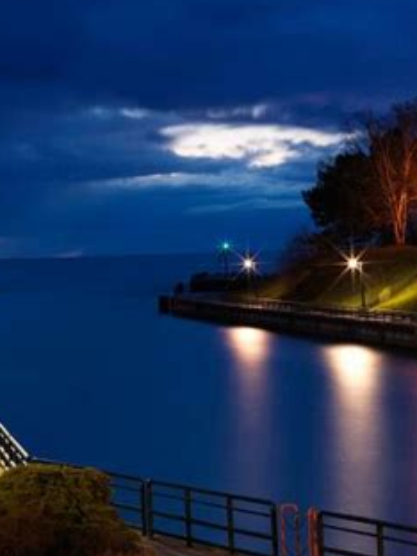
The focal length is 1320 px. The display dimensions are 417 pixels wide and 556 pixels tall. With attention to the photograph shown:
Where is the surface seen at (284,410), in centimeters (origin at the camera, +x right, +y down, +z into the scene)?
(333, 582, 5832)

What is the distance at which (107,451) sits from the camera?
49.9 m

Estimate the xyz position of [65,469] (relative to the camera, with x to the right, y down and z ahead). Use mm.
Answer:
(-2080, 2774, 19372)

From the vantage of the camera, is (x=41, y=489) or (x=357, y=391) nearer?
(x=41, y=489)

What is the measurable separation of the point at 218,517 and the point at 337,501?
5151mm

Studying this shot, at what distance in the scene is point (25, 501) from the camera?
61.6ft

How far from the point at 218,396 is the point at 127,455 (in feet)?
53.8

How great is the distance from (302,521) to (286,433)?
747 inches

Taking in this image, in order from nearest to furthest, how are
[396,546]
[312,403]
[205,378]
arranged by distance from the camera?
[396,546]
[312,403]
[205,378]

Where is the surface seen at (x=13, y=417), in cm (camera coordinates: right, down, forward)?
(-887, 635, 6061)

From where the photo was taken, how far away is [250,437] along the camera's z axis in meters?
50.9

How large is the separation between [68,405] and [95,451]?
15.1m

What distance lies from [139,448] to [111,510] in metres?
31.6

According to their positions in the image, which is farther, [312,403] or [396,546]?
[312,403]

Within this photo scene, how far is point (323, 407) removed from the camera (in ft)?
190

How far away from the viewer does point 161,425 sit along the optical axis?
2221 inches

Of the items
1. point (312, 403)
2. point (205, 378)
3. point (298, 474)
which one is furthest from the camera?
point (205, 378)

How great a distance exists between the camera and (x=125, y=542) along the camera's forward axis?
18960 mm

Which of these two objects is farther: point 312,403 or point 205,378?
point 205,378

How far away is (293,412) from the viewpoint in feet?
188

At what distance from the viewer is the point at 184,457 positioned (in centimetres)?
4753

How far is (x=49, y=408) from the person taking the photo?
63906mm

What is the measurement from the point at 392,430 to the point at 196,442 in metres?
7.44
